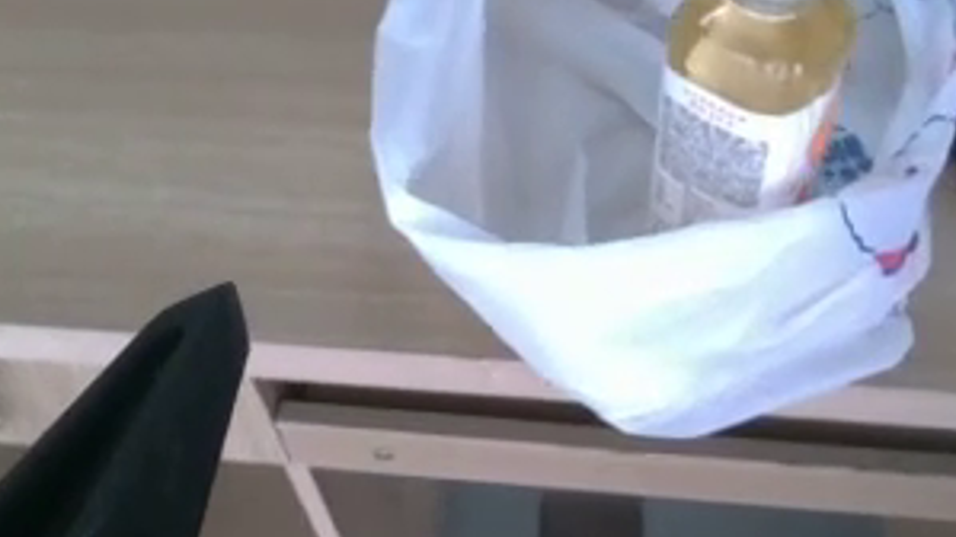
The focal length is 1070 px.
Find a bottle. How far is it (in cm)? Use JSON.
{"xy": [759, 39], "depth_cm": 34.0}
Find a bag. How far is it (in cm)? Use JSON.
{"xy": [695, 324], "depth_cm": 35.8}
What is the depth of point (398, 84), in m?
0.402
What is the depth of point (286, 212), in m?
0.480
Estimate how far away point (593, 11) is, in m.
0.535
